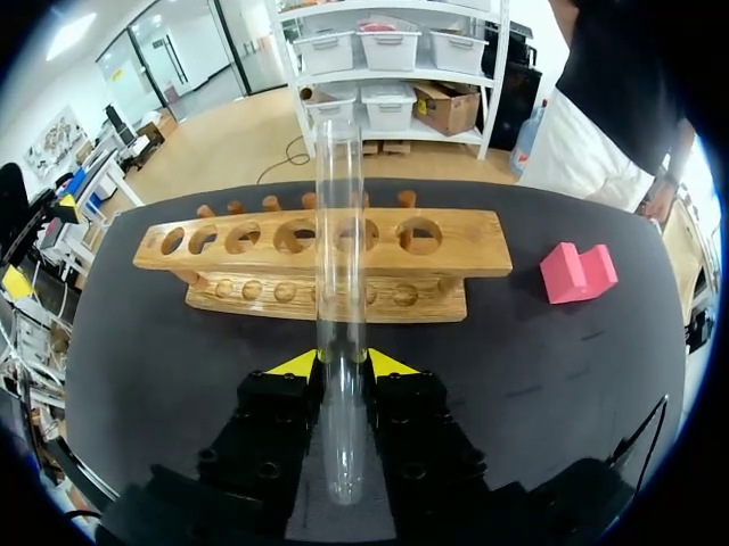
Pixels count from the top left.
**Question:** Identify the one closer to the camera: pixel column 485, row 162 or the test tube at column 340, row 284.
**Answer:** test tube at column 340, row 284

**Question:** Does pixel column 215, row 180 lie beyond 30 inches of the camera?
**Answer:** yes

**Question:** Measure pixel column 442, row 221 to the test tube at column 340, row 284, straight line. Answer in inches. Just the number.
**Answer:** 2.3

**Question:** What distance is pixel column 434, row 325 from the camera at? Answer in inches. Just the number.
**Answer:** 6.6

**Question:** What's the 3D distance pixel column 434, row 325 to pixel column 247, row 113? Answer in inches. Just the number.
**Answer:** 115.2

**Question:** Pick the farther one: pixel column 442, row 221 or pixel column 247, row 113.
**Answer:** pixel column 247, row 113

